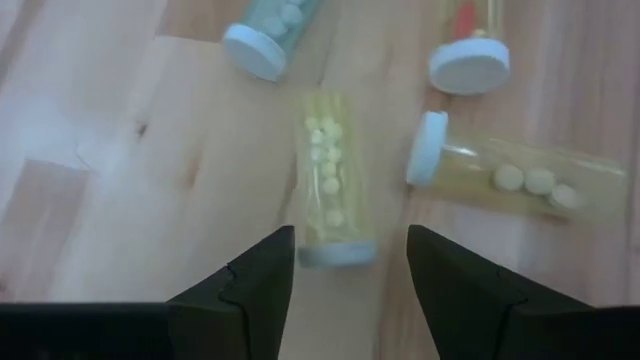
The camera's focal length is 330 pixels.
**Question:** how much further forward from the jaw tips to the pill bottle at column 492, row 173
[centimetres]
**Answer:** 1.9 centimeters

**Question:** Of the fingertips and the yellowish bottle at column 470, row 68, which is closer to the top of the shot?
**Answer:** the yellowish bottle at column 470, row 68

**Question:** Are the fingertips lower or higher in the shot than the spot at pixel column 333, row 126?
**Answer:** lower

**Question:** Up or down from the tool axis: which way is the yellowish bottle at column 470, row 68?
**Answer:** up

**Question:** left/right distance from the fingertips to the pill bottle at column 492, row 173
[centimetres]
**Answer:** right by 5.4 centimeters

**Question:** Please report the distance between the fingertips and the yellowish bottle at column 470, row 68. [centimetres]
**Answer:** 7.2 centimeters

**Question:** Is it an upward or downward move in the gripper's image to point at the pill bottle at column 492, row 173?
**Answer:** up

